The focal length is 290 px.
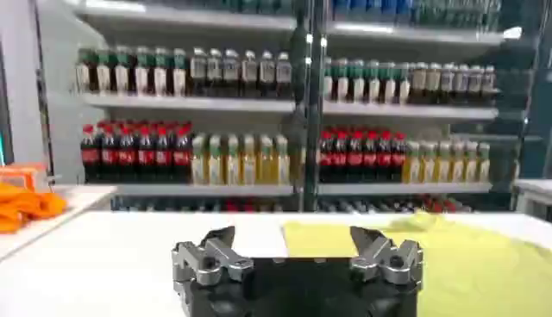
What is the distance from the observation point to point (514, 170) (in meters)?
1.270

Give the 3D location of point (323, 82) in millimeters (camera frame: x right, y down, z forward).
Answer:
(179, -311, 1106)

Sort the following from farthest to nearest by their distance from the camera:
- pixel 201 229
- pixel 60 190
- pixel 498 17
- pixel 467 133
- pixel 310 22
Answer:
1. pixel 467 133
2. pixel 498 17
3. pixel 310 22
4. pixel 60 190
5. pixel 201 229

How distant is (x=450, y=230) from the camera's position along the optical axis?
25.92 inches

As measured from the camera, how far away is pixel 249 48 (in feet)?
4.533

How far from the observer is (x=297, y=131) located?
1189 mm

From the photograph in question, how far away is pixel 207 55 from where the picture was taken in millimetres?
1166

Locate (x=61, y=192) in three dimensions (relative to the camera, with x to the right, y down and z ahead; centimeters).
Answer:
(-63.8, 9.0, 83.6)

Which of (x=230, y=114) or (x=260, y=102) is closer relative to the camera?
(x=260, y=102)

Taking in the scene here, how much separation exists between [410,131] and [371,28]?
67.1cm

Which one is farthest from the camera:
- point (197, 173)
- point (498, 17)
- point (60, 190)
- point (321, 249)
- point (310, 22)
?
point (498, 17)

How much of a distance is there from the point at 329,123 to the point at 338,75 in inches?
12.22

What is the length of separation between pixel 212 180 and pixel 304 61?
23.78 inches

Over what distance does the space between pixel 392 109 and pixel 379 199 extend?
510 millimetres

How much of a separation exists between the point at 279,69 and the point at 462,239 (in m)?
0.910

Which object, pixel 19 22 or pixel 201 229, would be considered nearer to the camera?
pixel 201 229

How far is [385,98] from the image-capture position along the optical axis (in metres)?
1.283

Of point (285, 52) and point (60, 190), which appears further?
point (285, 52)

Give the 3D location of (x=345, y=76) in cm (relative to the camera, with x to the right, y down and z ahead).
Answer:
(30.3, -38.0, 125.5)

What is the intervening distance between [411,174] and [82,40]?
1787 millimetres

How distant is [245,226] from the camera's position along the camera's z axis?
645mm

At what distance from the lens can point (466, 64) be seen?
1553mm

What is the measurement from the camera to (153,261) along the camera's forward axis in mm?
484
